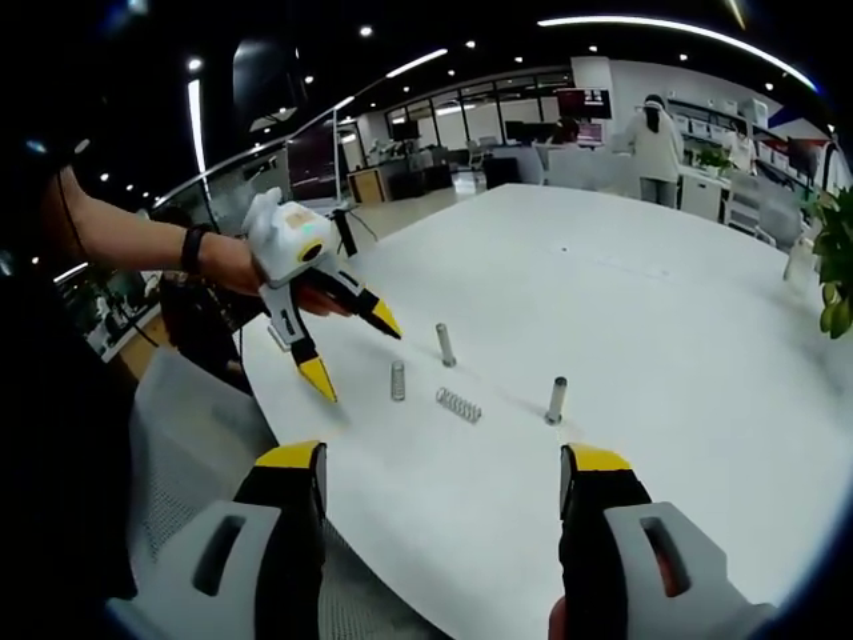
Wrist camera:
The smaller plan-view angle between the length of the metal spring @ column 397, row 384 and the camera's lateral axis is 88°.
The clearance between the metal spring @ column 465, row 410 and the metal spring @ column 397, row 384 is 3.9 cm.
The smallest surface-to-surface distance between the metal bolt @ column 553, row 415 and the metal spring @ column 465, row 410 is 6.4 cm.
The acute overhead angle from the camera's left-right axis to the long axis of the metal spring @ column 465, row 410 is 45°.
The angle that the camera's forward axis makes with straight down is 55°.
